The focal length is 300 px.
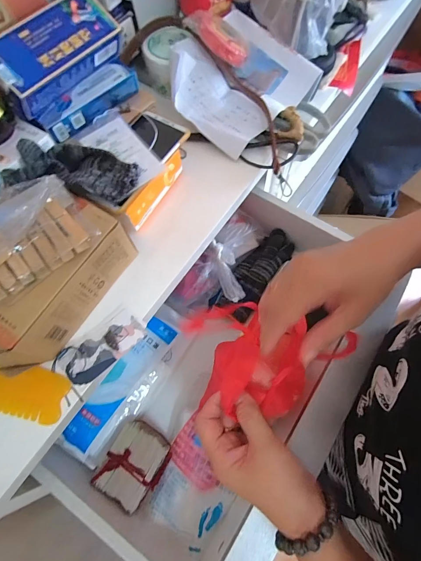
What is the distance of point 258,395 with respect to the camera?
0.27 m

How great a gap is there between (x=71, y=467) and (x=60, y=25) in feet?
1.78

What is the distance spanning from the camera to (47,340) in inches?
12.71

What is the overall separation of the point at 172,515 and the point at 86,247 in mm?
359

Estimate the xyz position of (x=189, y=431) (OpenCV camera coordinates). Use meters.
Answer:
(-0.030, 0.224, 0.439)

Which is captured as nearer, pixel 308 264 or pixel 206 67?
pixel 308 264

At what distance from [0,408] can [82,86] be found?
39.6cm

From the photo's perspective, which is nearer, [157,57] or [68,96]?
[68,96]

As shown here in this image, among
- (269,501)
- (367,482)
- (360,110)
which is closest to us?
(269,501)

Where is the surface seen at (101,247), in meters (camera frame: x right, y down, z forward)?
(-0.116, -0.034, 0.327)

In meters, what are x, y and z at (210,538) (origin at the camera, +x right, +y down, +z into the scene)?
(0.001, 0.345, 0.390)

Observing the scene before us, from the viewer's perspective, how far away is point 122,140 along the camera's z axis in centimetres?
39.0

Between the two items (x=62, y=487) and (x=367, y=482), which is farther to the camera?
(x=62, y=487)

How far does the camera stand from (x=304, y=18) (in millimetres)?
442

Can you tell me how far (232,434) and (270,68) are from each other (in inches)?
20.49

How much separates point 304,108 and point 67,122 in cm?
34.7

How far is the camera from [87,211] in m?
0.33

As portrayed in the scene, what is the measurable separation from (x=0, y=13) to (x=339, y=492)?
700 millimetres

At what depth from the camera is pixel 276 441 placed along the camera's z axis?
24.3 cm

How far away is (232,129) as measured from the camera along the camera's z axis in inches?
17.63

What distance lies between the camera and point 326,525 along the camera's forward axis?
217 millimetres

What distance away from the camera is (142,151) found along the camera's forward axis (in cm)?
38.6

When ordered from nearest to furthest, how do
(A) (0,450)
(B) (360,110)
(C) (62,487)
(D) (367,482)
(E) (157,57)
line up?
(D) (367,482) < (A) (0,450) < (C) (62,487) < (E) (157,57) < (B) (360,110)
